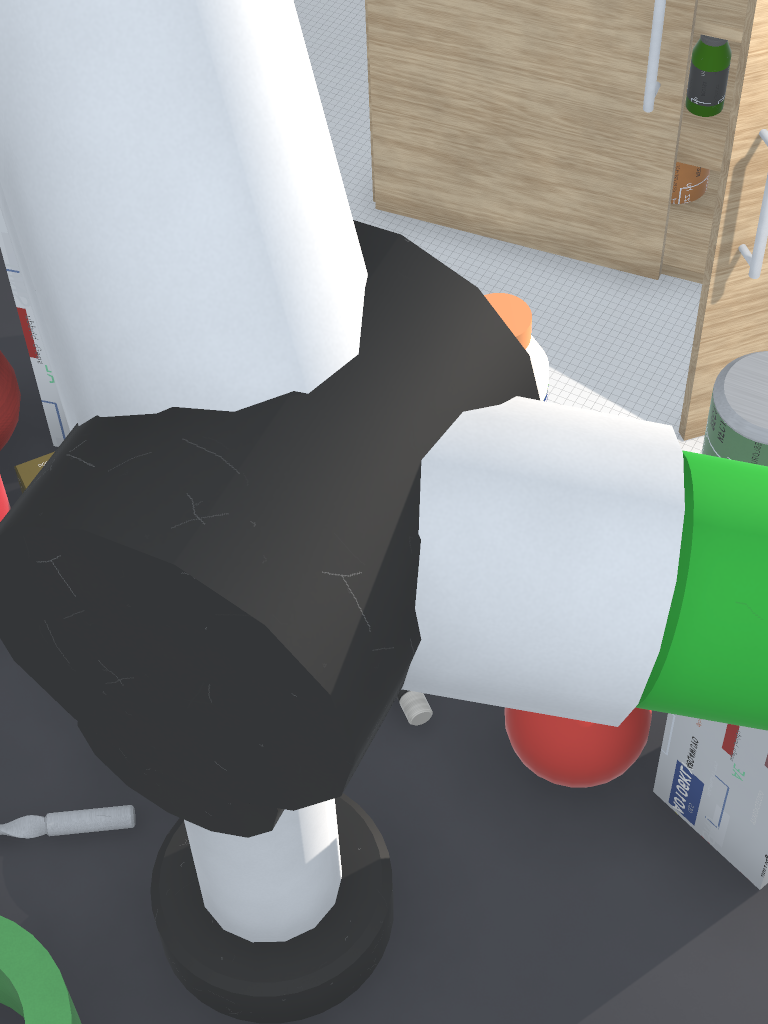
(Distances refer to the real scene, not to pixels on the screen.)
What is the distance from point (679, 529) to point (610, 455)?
0.02 m

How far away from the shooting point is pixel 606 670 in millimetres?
308

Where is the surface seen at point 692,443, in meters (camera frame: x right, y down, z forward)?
(0.338, -0.075, 1.924)

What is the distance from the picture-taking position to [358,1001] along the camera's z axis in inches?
28.19

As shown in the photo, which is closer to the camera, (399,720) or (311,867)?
(311,867)

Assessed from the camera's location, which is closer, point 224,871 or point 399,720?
point 224,871

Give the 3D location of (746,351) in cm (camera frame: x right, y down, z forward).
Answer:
(37.9, -16.8, 183.7)

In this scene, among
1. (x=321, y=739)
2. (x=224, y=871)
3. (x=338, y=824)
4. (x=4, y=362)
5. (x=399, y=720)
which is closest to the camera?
(x=321, y=739)

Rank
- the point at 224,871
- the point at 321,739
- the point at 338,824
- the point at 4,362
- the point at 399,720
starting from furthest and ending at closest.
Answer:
the point at 4,362 > the point at 399,720 > the point at 338,824 > the point at 224,871 > the point at 321,739

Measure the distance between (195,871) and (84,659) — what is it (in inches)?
16.62

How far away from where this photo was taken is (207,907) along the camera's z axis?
2.303 feet

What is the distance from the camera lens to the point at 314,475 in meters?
0.29

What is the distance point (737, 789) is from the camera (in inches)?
27.88

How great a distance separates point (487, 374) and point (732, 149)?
1355mm

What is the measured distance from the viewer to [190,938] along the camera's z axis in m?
0.70

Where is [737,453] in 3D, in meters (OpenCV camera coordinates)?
(0.149, -0.025, 0.738)

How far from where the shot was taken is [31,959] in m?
0.68

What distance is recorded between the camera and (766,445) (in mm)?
725

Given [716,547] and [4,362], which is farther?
[4,362]

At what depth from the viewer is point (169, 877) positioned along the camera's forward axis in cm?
71.4

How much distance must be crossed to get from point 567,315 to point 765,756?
1413mm

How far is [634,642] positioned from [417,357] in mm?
62

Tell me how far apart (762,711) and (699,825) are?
0.45 meters
